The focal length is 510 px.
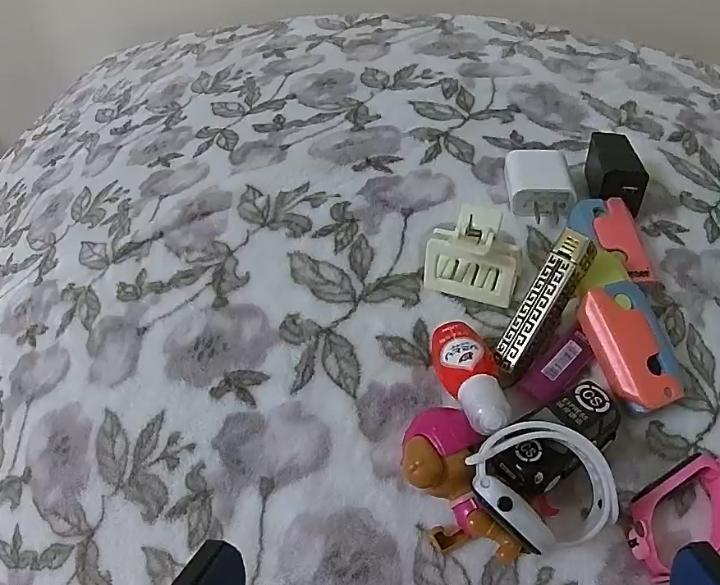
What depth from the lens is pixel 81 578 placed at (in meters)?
0.22

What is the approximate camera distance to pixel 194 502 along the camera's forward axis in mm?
234

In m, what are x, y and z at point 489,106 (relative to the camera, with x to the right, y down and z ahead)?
(0.100, -0.159, 0.393)

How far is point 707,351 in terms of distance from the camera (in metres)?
0.23

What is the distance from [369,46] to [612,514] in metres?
0.49

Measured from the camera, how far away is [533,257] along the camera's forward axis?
0.950 ft

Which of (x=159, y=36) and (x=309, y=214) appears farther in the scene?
(x=159, y=36)

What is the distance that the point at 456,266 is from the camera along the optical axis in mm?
266

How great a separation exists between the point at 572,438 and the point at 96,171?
0.49 metres

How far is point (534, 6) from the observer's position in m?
0.50

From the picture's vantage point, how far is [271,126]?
427mm

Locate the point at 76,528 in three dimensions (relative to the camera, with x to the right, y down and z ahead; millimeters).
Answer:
(-171, 122, 237)

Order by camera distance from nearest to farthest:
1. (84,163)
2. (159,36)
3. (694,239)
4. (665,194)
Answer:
(694,239)
(665,194)
(84,163)
(159,36)

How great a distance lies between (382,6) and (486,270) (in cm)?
46.9

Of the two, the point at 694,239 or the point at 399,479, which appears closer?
the point at 399,479

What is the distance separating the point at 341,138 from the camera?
0.39 m

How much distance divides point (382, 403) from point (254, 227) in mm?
163

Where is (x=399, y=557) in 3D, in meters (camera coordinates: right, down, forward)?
(0.015, 0.116, 0.200)

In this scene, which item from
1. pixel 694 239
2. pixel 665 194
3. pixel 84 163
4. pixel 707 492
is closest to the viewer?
pixel 707 492

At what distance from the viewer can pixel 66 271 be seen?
371 mm

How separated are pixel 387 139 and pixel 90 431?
28.9 cm

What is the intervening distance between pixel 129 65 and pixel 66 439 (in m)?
0.58

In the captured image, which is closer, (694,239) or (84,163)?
(694,239)
